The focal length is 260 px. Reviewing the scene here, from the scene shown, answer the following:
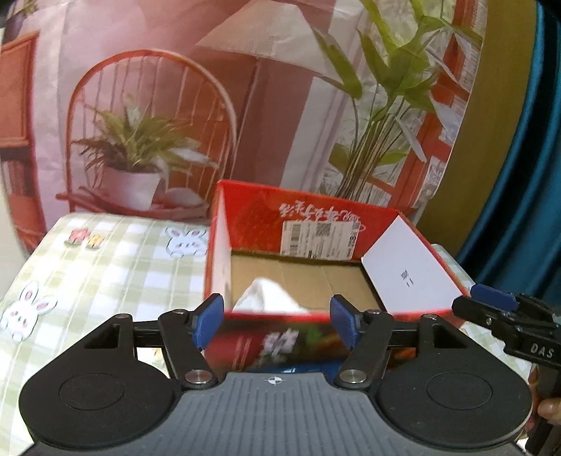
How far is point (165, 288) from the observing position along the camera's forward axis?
0.326m

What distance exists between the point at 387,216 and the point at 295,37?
13.76 inches

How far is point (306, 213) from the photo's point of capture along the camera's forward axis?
383 millimetres

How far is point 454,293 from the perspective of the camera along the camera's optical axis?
0.875ft

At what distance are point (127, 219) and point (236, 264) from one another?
9.23 inches

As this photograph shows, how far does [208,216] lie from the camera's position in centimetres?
55.8

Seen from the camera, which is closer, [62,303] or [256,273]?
[62,303]

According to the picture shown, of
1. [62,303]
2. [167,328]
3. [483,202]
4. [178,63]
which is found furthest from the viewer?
[483,202]

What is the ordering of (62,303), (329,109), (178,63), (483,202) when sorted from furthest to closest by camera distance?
(483,202) > (329,109) > (178,63) > (62,303)

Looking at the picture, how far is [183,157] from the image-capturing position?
47.0 centimetres

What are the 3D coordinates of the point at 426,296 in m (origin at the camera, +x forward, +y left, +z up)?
(0.304, -0.202, -0.081)

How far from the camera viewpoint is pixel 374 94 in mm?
446

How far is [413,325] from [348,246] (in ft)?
1.136

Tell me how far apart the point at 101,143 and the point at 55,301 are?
336 millimetres

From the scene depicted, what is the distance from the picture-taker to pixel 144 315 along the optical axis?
283 mm

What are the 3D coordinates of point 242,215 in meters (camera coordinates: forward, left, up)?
(0.372, 0.047, 0.029)

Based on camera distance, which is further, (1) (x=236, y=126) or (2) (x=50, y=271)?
(1) (x=236, y=126)

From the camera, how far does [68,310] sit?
24.5 centimetres

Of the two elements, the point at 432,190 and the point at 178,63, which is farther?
the point at 432,190

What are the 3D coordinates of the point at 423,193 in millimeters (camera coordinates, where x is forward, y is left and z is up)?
(566, -363, 105)

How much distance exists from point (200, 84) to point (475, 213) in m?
0.812

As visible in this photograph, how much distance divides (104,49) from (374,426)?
1.956 ft

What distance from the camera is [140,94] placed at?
0.387 metres
